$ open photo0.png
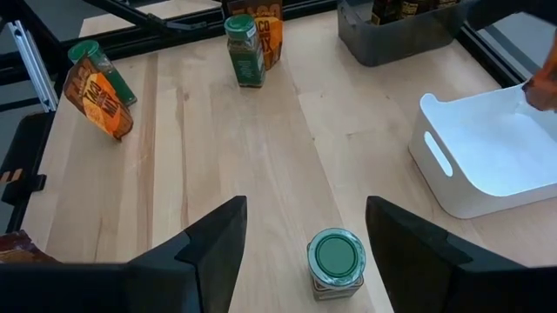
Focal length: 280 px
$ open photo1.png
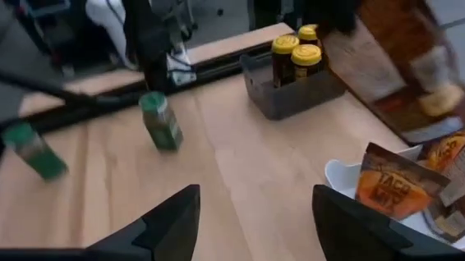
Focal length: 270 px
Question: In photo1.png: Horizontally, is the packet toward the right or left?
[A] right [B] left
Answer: A

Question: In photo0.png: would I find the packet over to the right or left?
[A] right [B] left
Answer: B

